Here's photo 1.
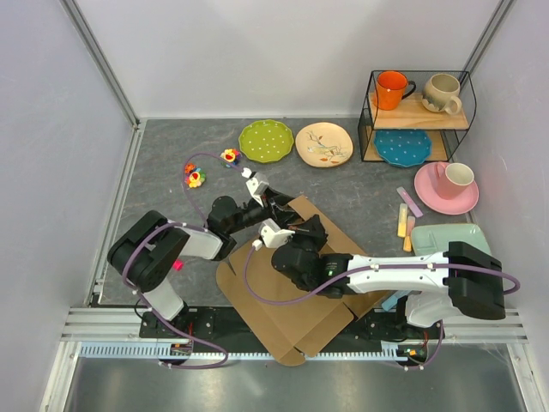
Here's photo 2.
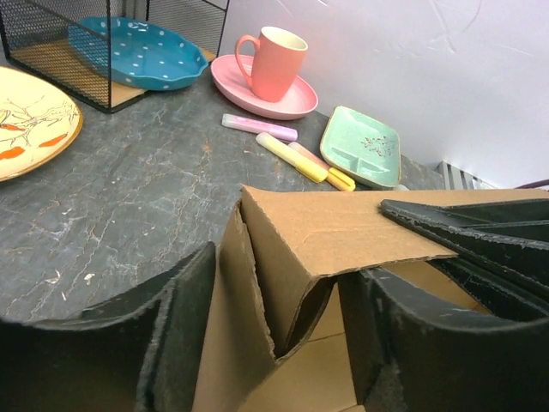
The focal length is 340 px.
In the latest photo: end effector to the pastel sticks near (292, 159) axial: 27.9 centimetres
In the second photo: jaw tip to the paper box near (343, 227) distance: 3.5 centimetres
